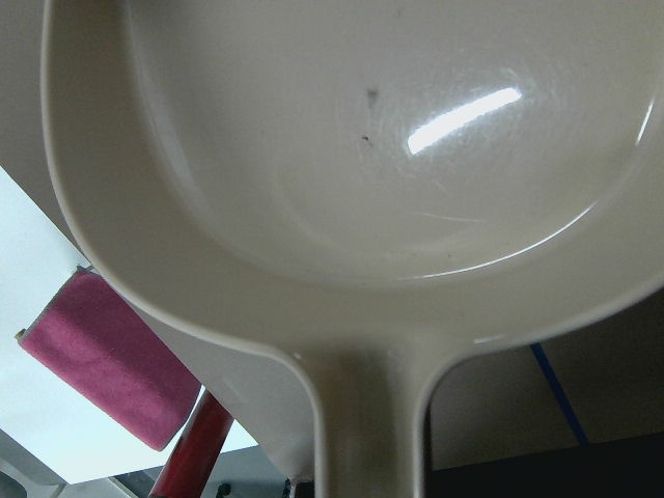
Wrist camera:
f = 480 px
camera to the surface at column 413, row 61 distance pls approx. 6.8in
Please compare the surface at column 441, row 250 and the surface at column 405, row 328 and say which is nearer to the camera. the surface at column 405, row 328
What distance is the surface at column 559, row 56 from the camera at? approx. 6.7in
